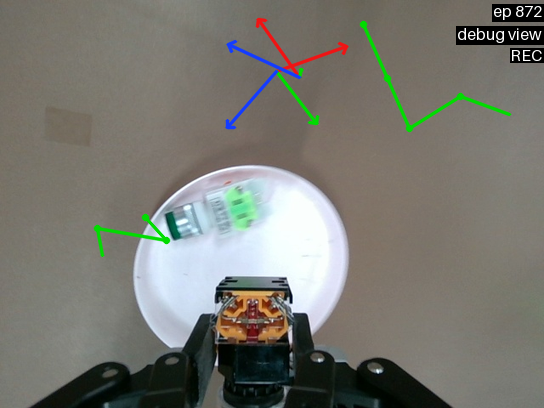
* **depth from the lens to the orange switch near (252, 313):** 5.8 in
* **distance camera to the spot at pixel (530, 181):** 14.9 in
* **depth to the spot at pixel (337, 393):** 4.1 in
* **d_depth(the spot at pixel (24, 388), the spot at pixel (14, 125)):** 1.7 in
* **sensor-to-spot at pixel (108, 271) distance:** 10.7 in
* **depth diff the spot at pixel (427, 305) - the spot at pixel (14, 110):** 5.8 in
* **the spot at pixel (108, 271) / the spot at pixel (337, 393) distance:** 9.0 in
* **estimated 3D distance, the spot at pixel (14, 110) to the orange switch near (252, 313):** 8.8 in
